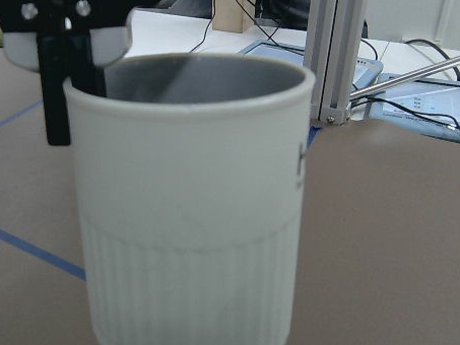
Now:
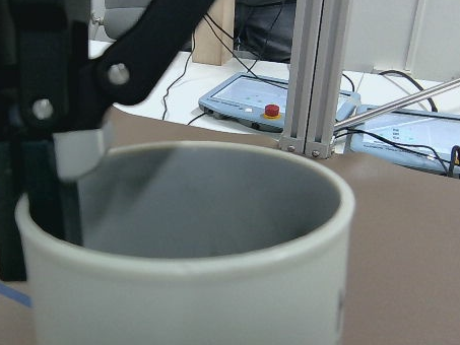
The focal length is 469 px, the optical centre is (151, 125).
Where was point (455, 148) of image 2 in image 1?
out of view
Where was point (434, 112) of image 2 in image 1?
[459, 81]
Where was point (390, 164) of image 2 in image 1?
[407, 132]
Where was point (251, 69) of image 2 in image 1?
[272, 36]
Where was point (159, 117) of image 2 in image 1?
hidden
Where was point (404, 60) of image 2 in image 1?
[434, 30]
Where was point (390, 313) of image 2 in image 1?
[395, 274]
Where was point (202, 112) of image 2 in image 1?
hidden
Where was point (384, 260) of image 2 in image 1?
[393, 224]
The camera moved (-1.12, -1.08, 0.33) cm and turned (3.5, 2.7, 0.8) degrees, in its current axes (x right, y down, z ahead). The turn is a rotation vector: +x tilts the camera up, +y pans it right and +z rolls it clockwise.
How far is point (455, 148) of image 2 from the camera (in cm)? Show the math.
In image 1: out of view, so can't triangulate
Depth ≈ 63.4 cm
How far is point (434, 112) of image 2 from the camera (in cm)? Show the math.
In image 1: (459, 81)
Lens distortion: small
With the camera's turn undone = (459, 81) rotated by (-3.5, -2.7, -0.8) degrees = (427, 107)
Disparity in x = 427 - 434 = -7 px, too small to triangulate
Depth ≈ 96.0 cm
